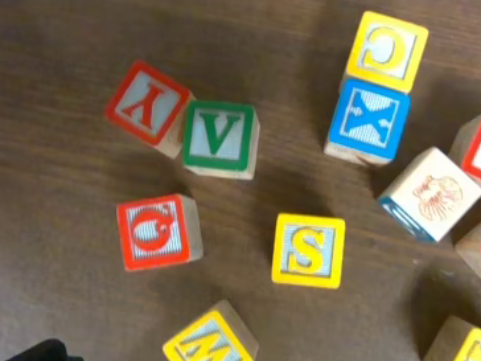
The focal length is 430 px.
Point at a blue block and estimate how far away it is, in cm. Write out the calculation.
Location: (373, 107)
Edges: (336, 108), (404, 129)
Size in pixels = sqrt((404 - 336)^2 + (129 - 108)^2) = 71 px
Actual size ≈ 3.2 cm
Depth = focal length * actual size / size in pixels = 430 * 3.2 / 71 = 19.4 cm
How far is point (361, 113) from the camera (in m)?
0.192
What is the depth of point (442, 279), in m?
0.218
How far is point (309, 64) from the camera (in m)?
0.225
